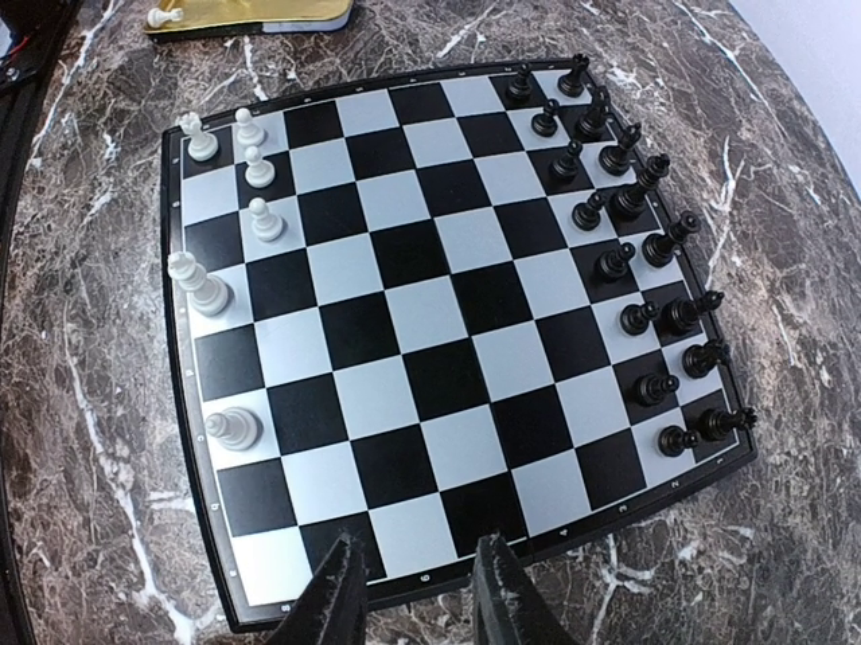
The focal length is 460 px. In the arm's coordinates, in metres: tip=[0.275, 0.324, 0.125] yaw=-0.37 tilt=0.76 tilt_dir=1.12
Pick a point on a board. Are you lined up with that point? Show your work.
Board: pixel (405, 309)
Where the gripper would land if it went straight down: (403, 514)
Error right in the image ≈ 0.001 m
Error up in the image ≈ 0.092 m
Image right, in the arm's axes = (cos(yaw), sin(yaw)) = (cos(-0.37), sin(-0.37)) = (0.932, -0.362)
Image up, in the arm's axes = (-sin(yaw), cos(yaw)) = (0.362, 0.932)
Move = error right × image right + error up × image up = 0.001 × (0.932, -0.362) + 0.092 × (0.362, 0.932) = (0.034, 0.085) m
New position = tip + move = (0.275, 0.324) + (0.034, 0.085) = (0.309, 0.409) m
Distance to move = √(0.034² + 0.085²) = 0.092 m
Lined up (within 0.02 m)? 0.092 ≥ 0.02, so no
